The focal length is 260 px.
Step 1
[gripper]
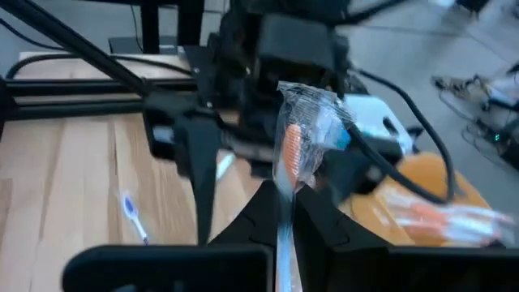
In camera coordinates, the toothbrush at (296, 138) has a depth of 99 mm.
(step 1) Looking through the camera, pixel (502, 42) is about 4279 mm away.
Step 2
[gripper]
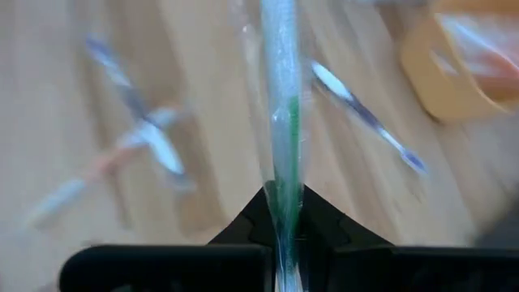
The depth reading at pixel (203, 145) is 280 mm.
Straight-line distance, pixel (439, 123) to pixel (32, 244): 452 mm.
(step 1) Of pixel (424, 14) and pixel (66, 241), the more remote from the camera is pixel (424, 14).
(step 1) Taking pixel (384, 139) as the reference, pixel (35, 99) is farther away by 237 mm.
